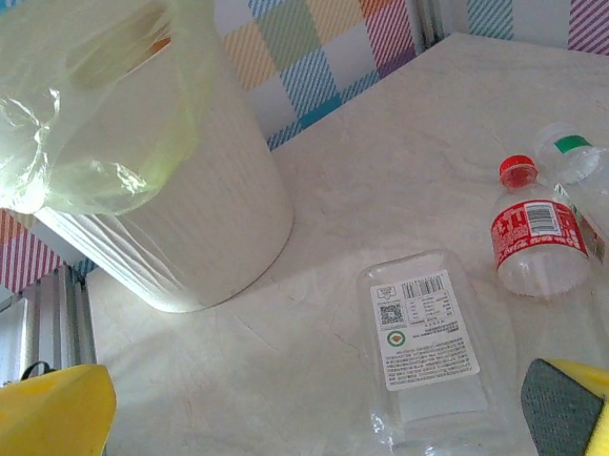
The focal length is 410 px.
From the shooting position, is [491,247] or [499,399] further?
[491,247]

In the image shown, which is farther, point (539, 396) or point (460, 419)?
point (460, 419)

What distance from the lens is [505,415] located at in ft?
0.898

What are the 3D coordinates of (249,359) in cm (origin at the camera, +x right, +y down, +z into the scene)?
(-5.1, 12.2, 38.4)

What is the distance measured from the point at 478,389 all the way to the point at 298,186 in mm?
357

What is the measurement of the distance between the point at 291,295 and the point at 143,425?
180mm

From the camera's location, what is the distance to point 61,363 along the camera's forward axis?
47.8cm

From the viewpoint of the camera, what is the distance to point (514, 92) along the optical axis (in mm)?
516

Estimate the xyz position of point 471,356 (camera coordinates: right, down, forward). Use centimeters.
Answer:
(10.6, 8.2, 25.9)

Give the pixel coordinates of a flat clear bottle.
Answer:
(427, 354)

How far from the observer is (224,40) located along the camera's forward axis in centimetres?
59.3

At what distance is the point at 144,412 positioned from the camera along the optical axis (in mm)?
387

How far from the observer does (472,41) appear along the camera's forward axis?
0.648 meters

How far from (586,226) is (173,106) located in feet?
1.056

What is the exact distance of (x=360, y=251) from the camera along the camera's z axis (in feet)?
1.400

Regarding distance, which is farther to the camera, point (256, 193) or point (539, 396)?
point (256, 193)

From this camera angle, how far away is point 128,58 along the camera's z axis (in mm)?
272

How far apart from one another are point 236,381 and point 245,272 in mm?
113
